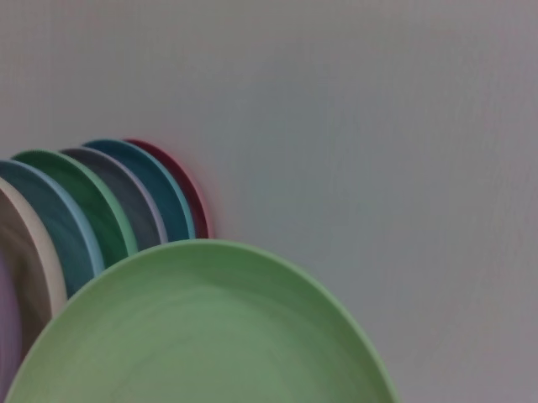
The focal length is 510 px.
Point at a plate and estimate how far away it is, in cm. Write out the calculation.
Pixel: (171, 201)
Opposite edges: (110, 140), (194, 234)
Apparent span = √((194 − 110)² + (234 − 140)²) = 126 px
True span ≈ 11.9 cm
Distance from the camera = focal length × true span ÷ apparent span = 510 × 11.9 ÷ 126 = 48.2 cm
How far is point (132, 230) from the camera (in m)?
0.421
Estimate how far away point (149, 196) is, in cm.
44.5
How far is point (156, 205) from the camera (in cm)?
47.0
